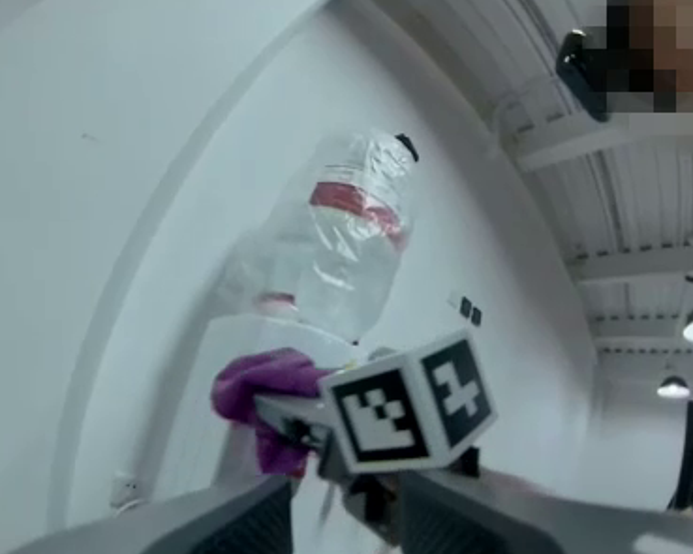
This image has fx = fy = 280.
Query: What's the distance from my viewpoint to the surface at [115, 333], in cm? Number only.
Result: 52.7
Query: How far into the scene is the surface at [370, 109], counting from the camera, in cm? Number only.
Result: 121.5
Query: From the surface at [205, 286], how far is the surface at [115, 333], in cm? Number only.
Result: 24.8
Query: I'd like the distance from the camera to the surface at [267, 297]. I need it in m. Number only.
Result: 0.447
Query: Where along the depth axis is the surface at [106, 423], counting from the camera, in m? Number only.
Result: 0.465
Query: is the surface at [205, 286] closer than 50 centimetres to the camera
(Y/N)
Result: N
